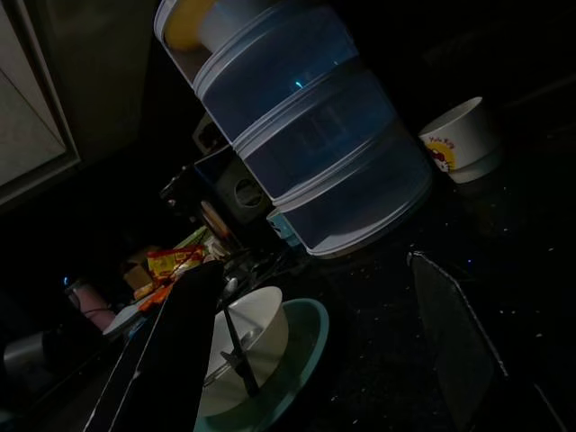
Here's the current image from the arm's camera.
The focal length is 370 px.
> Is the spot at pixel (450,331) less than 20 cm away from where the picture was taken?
Yep
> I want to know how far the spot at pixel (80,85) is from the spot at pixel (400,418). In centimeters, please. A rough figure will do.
Approximately 98 cm
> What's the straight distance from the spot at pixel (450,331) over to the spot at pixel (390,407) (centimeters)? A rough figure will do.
Approximately 19 cm
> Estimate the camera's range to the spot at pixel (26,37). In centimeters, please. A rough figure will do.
Approximately 65 cm
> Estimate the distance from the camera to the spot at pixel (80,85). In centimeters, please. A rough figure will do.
Approximately 89 cm
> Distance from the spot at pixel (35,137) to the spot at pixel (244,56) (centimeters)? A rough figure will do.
Approximately 114 cm
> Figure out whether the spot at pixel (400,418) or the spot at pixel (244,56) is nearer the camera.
The spot at pixel (400,418)
